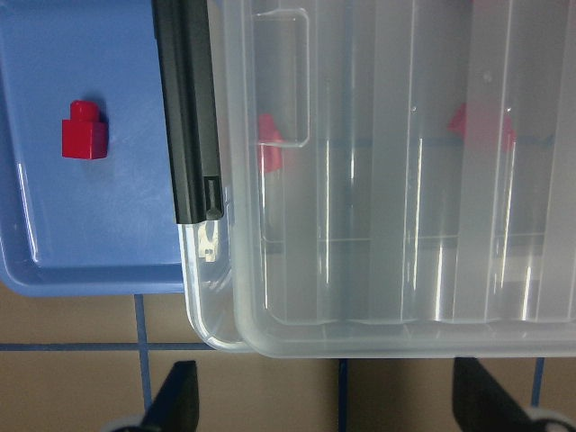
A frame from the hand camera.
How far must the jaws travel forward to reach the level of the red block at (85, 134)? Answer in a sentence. The along-axis distance from the fingertips to the red block at (85, 134) works out to 27.2 centimeters.
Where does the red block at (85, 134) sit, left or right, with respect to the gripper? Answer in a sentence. The red block at (85, 134) lies to the gripper's left.
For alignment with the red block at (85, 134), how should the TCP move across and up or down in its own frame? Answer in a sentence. The alignment correction needed for the red block at (85, 134) in the gripper's frame is 22.1 centimeters to the left and 11.1 centimeters up.
